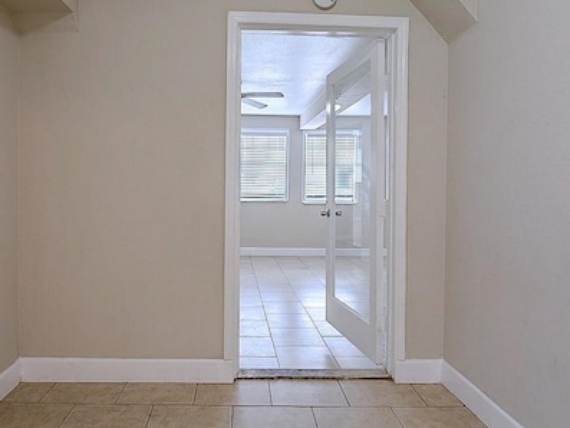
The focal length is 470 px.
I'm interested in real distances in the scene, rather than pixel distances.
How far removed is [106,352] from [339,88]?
248 centimetres

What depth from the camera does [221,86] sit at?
262 cm

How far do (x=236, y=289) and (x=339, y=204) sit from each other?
4.11ft

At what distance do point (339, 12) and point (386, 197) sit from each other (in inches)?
43.9

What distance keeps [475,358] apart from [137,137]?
214cm

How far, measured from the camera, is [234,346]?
2.72m

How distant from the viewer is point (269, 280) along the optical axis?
5905mm

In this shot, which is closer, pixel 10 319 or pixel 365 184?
pixel 10 319

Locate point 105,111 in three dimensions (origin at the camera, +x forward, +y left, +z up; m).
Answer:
(2.54, 1.03, 0.59)

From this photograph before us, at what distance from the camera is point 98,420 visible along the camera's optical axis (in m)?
2.24

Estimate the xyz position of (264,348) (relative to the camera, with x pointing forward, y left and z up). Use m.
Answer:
(3.38, 0.16, -0.94)

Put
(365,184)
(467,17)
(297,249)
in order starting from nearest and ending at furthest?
(467,17) → (365,184) → (297,249)

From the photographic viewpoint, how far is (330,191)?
3.74m

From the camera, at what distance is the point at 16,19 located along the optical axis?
241 centimetres

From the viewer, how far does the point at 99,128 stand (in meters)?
2.54

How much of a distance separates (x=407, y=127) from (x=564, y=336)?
133cm

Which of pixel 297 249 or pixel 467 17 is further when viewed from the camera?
pixel 297 249

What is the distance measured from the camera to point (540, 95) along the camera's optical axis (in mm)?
1980

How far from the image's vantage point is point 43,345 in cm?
260

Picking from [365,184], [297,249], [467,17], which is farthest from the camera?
[297,249]

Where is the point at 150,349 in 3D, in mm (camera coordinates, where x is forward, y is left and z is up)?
(2669, 783, -778)

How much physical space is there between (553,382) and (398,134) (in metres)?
1.41
